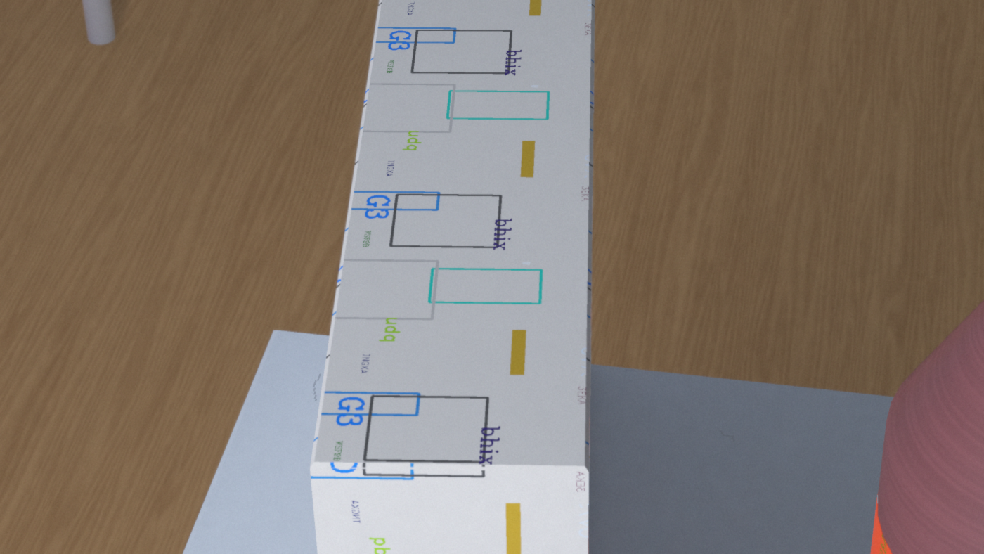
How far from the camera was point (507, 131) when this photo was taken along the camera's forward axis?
1.749 ft

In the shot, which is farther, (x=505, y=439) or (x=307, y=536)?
(x=307, y=536)

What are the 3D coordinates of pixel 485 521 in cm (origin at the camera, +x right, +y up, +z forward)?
(-0.1, -4.7, 45.5)

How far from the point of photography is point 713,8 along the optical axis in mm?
2429

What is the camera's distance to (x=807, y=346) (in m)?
2.00

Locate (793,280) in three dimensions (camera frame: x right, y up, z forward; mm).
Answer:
(266, -3, 2075)

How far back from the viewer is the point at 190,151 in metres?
2.25

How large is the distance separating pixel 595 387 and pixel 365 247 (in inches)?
8.29

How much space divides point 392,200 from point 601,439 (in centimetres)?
18.7

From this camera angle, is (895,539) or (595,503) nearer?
(895,539)

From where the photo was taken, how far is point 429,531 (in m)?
0.46

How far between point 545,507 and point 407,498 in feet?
0.09

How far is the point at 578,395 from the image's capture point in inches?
18.18

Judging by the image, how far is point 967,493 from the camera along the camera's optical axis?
0.45 meters

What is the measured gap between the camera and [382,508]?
45.4cm

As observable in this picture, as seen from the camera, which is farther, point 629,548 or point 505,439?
point 629,548

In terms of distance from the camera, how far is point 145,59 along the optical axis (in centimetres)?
237.3

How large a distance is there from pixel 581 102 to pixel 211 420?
56.37 inches

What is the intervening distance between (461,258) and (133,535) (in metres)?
1.39

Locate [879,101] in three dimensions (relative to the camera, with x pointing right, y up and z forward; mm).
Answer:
(378, 171, 2291)

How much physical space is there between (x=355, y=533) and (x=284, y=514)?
20.4 cm
